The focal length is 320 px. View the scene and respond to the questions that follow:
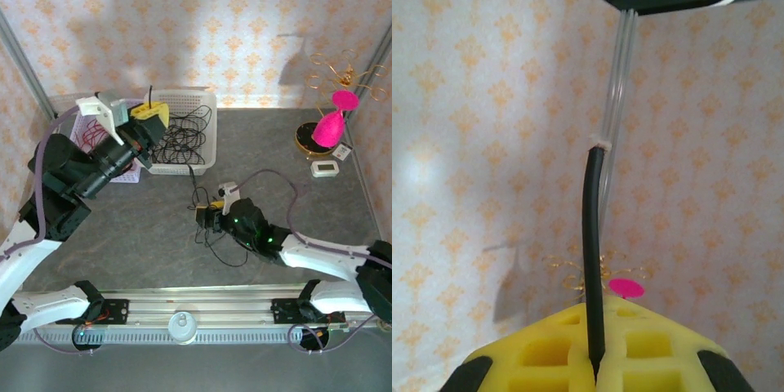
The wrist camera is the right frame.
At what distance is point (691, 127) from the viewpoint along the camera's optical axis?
0.77 m

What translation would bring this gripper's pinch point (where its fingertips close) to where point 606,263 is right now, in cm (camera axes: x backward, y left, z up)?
(-86.7, -5.1, -16.7)

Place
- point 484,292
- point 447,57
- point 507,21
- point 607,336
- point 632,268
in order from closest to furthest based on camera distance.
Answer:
1. point 607,336
2. point 447,57
3. point 507,21
4. point 484,292
5. point 632,268

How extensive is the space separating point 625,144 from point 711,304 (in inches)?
18.53

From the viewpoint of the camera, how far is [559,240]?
0.89m

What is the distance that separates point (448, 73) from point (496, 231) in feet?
1.11

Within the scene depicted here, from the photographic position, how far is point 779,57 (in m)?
0.63

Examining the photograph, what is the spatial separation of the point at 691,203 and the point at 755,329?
1.029 feet

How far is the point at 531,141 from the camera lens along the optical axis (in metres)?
0.74

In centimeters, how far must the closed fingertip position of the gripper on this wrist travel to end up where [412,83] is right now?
57.9

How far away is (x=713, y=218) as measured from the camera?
29.30 inches

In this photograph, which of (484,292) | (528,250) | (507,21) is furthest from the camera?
(528,250)

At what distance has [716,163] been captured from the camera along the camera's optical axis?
2.413 ft

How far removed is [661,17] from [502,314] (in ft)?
2.79

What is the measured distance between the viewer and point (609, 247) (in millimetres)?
951

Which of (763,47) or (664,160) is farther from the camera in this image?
(664,160)

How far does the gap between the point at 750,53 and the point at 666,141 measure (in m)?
0.27

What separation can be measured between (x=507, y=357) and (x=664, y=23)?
0.90m

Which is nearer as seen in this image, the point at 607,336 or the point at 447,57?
the point at 607,336

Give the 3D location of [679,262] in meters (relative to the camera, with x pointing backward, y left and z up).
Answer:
(-0.807, -0.234, -0.169)

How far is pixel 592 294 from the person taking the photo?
0.07 m

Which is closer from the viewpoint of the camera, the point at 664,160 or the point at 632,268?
the point at 664,160

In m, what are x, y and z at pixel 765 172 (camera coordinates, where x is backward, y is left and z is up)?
(-0.667, -0.377, 0.050)

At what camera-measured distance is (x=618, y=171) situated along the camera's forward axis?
0.92m

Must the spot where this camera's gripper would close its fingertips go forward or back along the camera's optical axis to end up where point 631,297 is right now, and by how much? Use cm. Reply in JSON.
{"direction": "forward", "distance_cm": 53.5}

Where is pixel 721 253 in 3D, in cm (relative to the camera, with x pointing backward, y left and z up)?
(-73.8, -31.1, -13.5)

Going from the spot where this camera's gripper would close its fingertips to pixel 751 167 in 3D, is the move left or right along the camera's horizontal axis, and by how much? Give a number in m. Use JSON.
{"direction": "right", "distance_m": 0.352}
